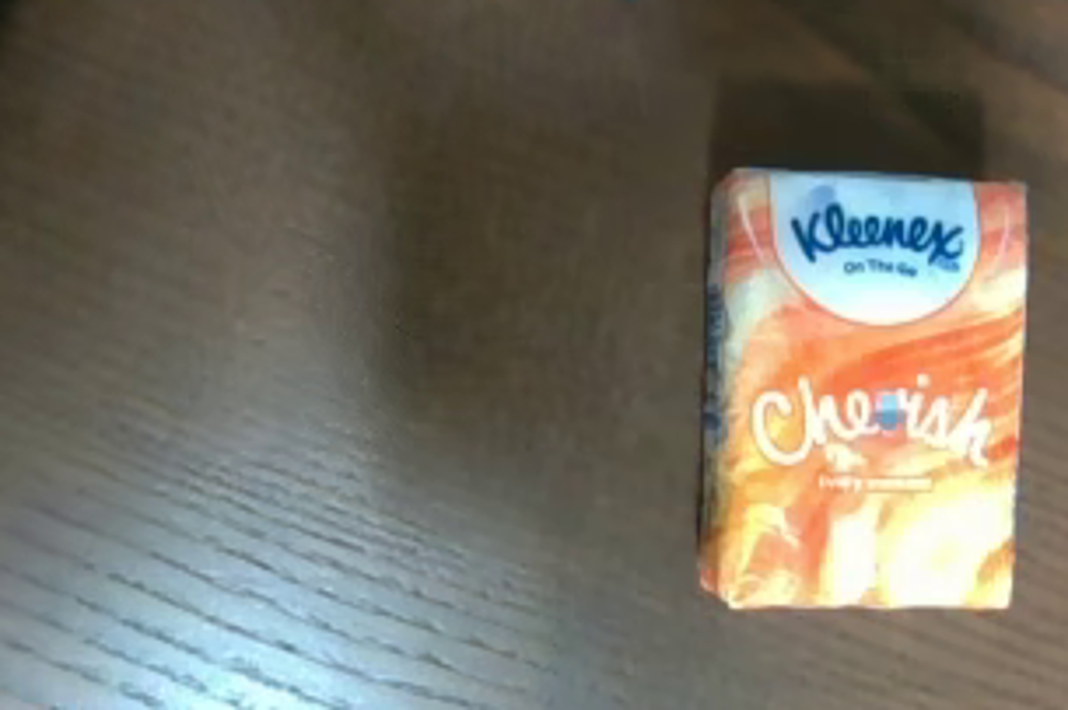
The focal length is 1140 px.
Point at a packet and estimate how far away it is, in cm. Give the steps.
Pixel: (866, 267)
Edges: (856, 607), (870, 177)
Span in the image = √((870 − 856)² + (607 − 177)²) = 430 px
Physical span ≈ 7.2 cm
Distance = focal length × physical span ÷ span in the image = 1140 × 7.2 ÷ 430 = 19.1 cm
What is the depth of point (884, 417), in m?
0.19
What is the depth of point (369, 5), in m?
0.20
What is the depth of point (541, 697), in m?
0.21
